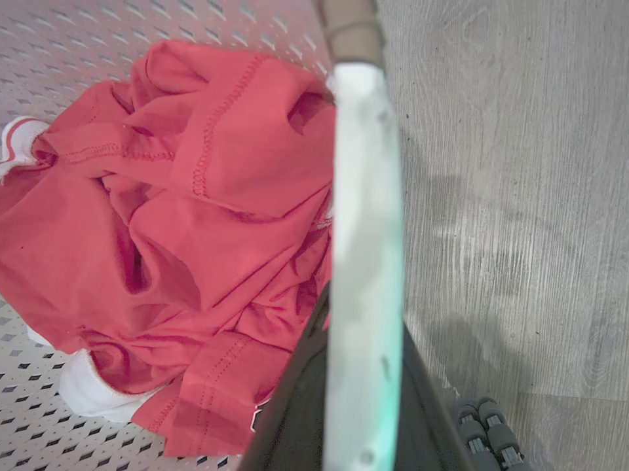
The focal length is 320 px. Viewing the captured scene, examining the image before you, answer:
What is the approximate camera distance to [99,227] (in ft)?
0.542

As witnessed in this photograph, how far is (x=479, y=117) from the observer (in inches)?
13.20

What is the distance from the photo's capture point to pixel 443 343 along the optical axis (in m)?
0.355

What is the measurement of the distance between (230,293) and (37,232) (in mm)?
113

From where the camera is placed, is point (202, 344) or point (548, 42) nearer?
point (202, 344)

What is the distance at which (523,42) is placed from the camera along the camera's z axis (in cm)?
32.0

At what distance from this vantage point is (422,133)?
351mm

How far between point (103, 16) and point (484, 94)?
33.8 centimetres

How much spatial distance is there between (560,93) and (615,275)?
0.674 feet

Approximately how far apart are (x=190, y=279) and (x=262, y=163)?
0.067m

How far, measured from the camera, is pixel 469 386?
0.355 meters

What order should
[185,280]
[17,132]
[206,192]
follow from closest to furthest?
[206,192] < [185,280] < [17,132]

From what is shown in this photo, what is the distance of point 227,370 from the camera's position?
0.159m

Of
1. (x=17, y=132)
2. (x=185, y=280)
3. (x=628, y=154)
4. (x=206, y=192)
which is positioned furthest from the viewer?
(x=628, y=154)

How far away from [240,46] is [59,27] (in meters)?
0.089

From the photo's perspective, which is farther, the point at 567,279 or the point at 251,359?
the point at 567,279

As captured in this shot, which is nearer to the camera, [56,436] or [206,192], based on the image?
[206,192]

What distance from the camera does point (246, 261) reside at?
0.150 m

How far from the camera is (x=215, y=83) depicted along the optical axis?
0.420 ft

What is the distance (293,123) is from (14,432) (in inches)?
8.41

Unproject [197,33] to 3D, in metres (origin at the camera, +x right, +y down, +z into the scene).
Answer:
(-0.050, -0.086, 0.141)

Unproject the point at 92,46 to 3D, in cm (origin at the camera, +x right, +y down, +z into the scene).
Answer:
(-10.6, -9.1, 16.2)

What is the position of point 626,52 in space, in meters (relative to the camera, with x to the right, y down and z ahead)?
(0.324, -0.192, 0.292)
